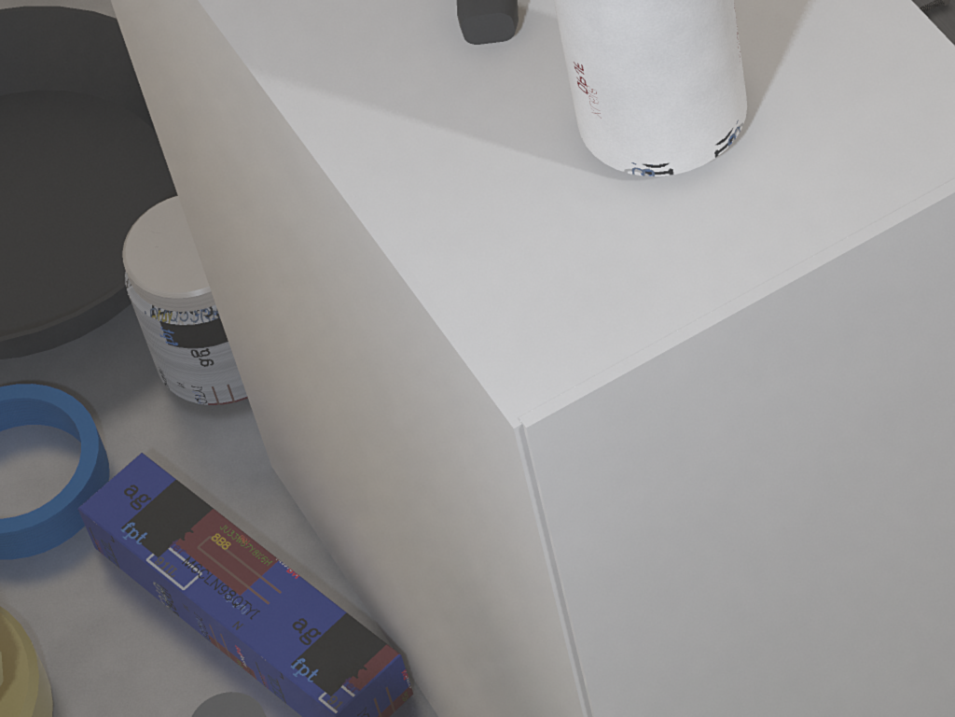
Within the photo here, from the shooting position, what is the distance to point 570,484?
1151 millimetres

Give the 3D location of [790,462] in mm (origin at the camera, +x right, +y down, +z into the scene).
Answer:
(113, 38, 1212)

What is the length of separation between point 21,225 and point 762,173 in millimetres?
766

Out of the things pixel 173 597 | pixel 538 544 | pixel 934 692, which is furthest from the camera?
pixel 173 597

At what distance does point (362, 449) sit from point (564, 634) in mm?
235

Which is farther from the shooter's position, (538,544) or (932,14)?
(932,14)

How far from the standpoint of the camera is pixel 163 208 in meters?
1.718

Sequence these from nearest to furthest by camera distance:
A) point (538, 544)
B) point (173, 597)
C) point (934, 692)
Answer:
1. point (538, 544)
2. point (934, 692)
3. point (173, 597)

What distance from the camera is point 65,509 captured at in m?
1.704

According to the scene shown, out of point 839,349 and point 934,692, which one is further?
point 934,692

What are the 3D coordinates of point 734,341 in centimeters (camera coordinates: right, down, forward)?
(8.8, -0.6, 114.2)

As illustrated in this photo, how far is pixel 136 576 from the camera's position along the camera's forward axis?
1.688 m

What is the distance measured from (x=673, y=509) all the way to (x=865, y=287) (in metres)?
0.107

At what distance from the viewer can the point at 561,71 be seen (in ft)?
3.969

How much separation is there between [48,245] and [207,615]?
0.959ft

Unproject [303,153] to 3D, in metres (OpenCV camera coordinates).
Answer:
(-0.063, -0.074, 1.217)

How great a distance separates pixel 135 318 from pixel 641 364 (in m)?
0.718

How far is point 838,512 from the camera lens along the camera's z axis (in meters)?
1.252

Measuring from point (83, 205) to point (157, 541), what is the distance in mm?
262

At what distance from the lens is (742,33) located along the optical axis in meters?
1.208

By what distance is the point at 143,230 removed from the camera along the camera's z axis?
171.1 cm

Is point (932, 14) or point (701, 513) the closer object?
point (701, 513)

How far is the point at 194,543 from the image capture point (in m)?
1.660
